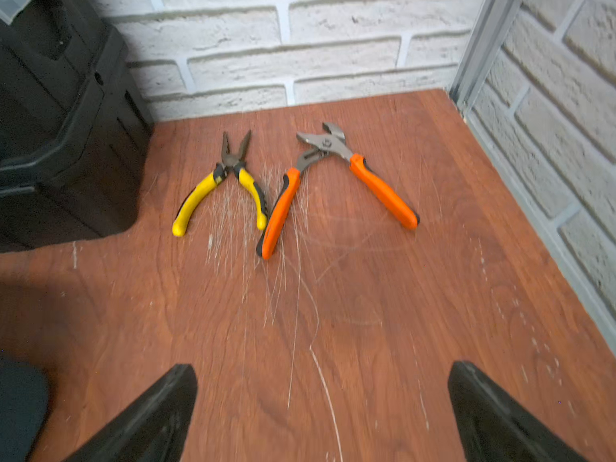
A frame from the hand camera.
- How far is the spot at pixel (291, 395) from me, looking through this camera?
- Estimated at 22.8 cm.
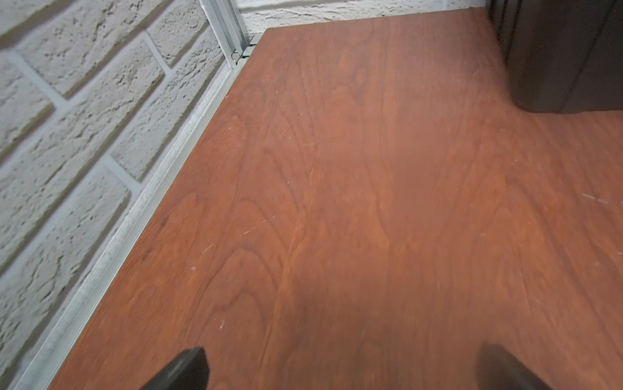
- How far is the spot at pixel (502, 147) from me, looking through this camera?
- Estimated at 20.1 cm.
